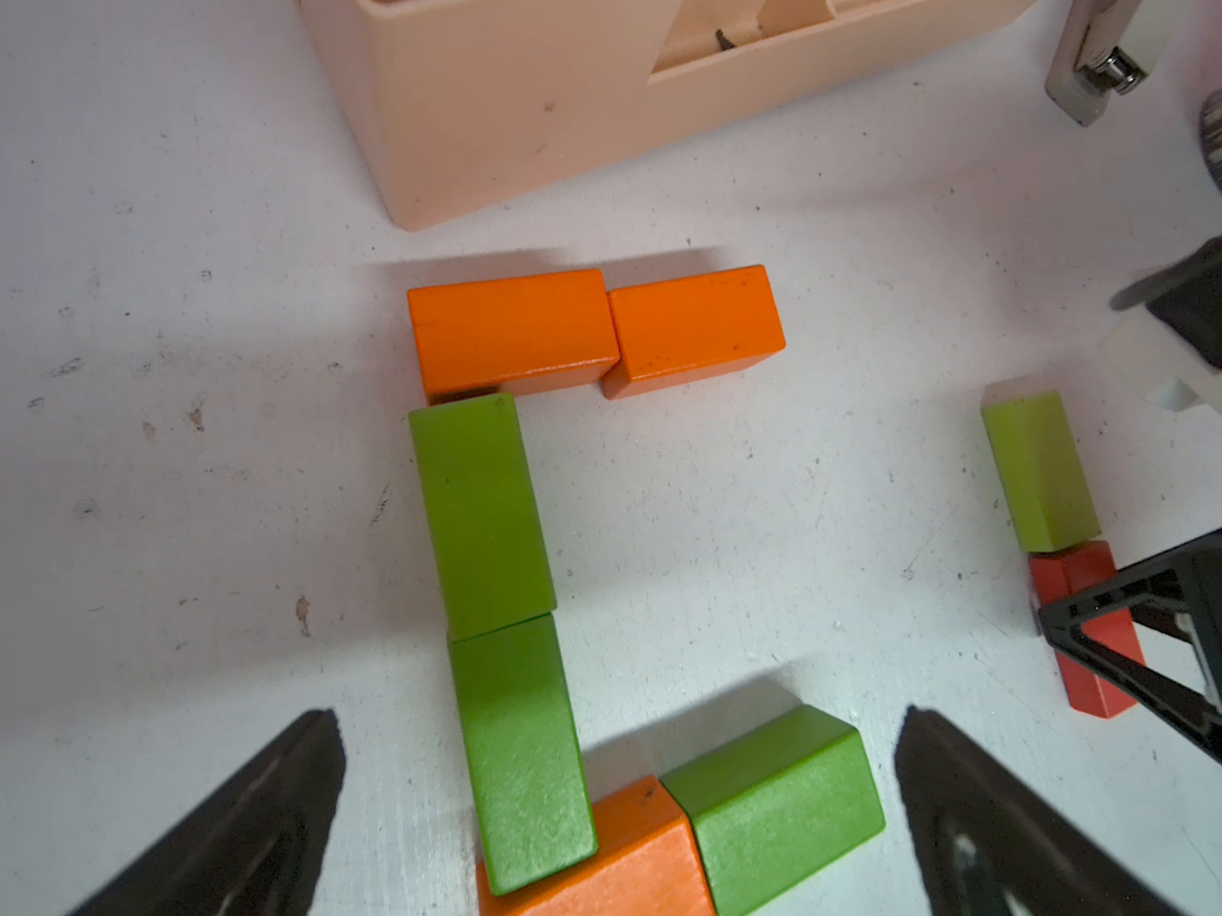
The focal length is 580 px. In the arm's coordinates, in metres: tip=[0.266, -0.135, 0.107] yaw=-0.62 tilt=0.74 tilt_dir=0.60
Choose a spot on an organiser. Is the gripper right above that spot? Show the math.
Organiser: at (500, 89)
Where the gripper would land: (542, 671)
Gap right in the image ≈ -0.021 m
Gap up in the image ≈ 0.134 m
Image right, in the arm's axes = (cos(yaw), sin(yaw)) = (cos(-0.62), sin(-0.62)) = (0.814, -0.581)
Image up, in the arm's axes = (-sin(yaw), cos(yaw)) = (0.581, 0.814)
Move = gap right × image right + gap up × image up = -0.021 × (0.814, -0.581) + 0.134 × (0.581, 0.814) = (0.061, 0.121) m
New position = tip + move = (0.266, -0.135) + (0.061, 0.121) = (0.327, -0.014) m
Distance to move = √(0.061² + 0.121²) = 0.136 m
Lined up (within 0.02 m)? 0.136 ≥ 0.02, so no
